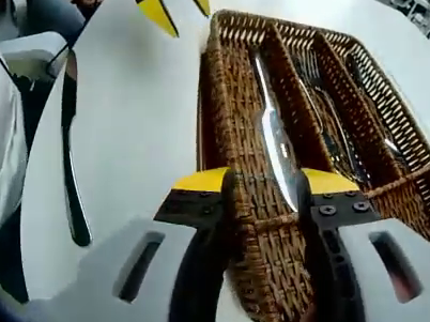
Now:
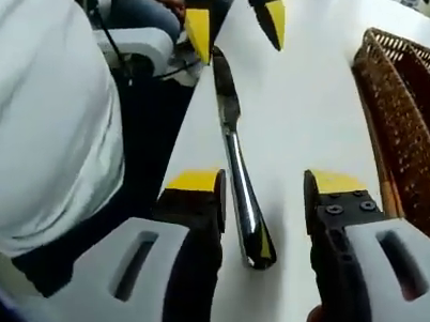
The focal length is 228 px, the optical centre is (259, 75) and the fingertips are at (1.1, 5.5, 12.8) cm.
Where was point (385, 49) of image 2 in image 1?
[243, 30]
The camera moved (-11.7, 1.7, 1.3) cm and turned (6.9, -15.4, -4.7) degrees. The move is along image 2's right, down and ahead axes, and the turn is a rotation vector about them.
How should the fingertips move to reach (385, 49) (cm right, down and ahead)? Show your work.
Same point in image 1: (243, 30)
Lens distortion: too large to triangulate
Depth ≈ 30.1 cm
Right of the camera ≈ 18.7 cm
Down from the camera ≈ -3.9 cm
From the fingertips = (right, down, depth) - fingertips = (18.7, -3.9, 30.1) - (1.1, 5.5, 12.8) = (17.6, -9.4, 17.3) cm
Between the fingers? no
